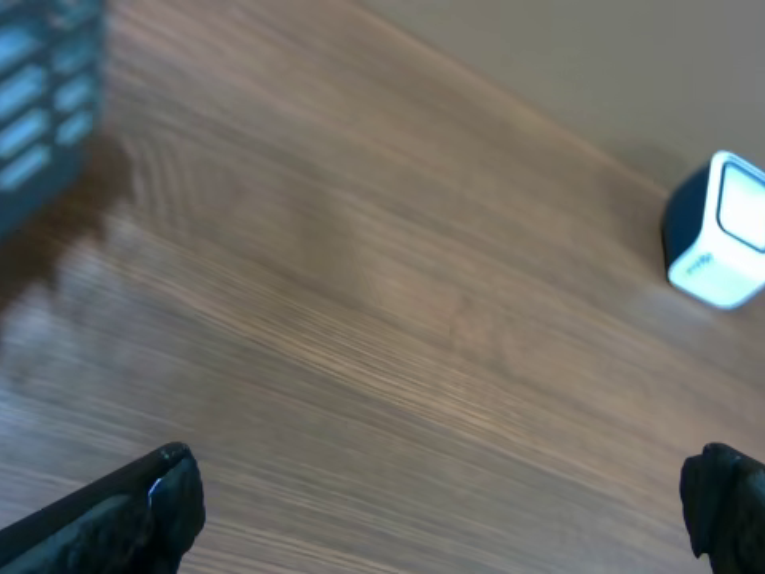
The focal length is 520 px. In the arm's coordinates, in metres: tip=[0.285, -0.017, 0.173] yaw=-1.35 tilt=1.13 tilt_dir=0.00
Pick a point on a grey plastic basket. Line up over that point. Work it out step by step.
Grey plastic basket: at (19, 45)
Going straight down, the gripper lands: below the picture
Offset right in the picture ≈ -0.143 m
Offset up in the picture ≈ 0.156 m
Picture right, in the arm's axes = (cos(yaw), sin(yaw)) = (cos(-1.35), sin(-1.35)) = (0.219, -0.976)
Picture up, in the arm's axes = (-sin(yaw), cos(yaw)) = (0.976, 0.219)
Move = offset right · picture right + offset up · picture up = -0.143 · (0.219, -0.976) + 0.156 · (0.976, 0.219) = (0.121, 0.174) m
Goal = tip + move = (0.285, -0.017) + (0.121, 0.174) = (0.406, 0.157) m
Length of the move = √(0.121² + 0.174²) = 0.212 m
Lined up before moving (within 0.02 m)? 0.212 ≥ 0.02, so no
